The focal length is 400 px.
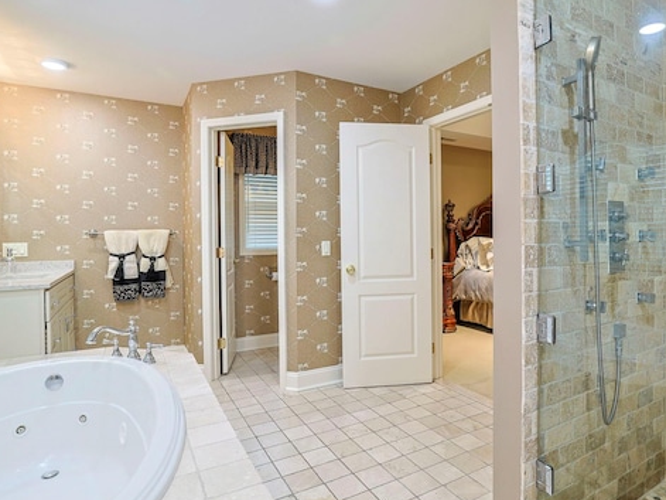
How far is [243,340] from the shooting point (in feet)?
14.5

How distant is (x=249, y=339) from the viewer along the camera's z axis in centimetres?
446

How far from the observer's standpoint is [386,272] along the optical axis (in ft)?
10.4

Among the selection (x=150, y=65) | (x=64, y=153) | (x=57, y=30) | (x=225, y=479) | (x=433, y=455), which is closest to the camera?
(x=225, y=479)

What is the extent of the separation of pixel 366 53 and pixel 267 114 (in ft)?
3.03

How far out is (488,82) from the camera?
266 cm

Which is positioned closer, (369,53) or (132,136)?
(369,53)

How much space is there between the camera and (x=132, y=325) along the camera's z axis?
7.29 feet

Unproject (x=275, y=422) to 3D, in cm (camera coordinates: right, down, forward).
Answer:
(-36, 110, 269)

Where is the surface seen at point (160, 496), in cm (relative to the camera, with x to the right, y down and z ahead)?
(-46, 67, 118)

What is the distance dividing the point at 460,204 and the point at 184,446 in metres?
5.10

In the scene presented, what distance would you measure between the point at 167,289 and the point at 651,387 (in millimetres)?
3827

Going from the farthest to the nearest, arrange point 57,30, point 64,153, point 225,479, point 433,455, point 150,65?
point 64,153 > point 150,65 > point 57,30 > point 433,455 > point 225,479

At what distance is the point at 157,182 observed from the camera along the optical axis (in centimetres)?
402

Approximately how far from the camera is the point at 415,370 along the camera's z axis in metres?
3.22

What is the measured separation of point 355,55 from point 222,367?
273cm

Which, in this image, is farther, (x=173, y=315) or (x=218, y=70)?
(x=173, y=315)

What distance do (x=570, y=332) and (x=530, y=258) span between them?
36 centimetres

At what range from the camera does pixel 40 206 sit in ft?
12.0

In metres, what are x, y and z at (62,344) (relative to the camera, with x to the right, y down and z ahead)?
(-1.98, 0.69, 3.21)

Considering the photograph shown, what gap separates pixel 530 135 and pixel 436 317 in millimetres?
2155

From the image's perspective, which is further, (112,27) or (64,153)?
(64,153)

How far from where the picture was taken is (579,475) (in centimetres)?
152
